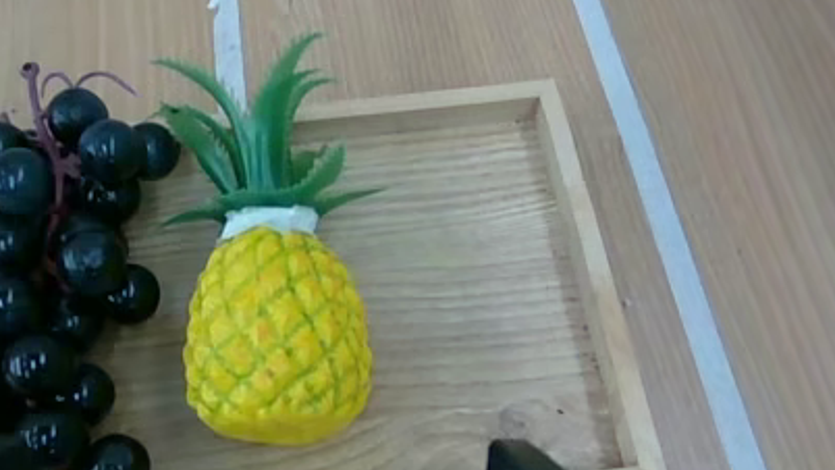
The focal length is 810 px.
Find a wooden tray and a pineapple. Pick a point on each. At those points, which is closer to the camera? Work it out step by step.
Wooden tray: pixel (478, 263), depth ≈ 30.1 cm
Pineapple: pixel (275, 335), depth ≈ 22.8 cm
Comparison: 22.8 < 30.1
Answer: pineapple
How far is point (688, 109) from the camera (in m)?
0.340
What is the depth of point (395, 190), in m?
0.315
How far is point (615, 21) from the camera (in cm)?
36.2
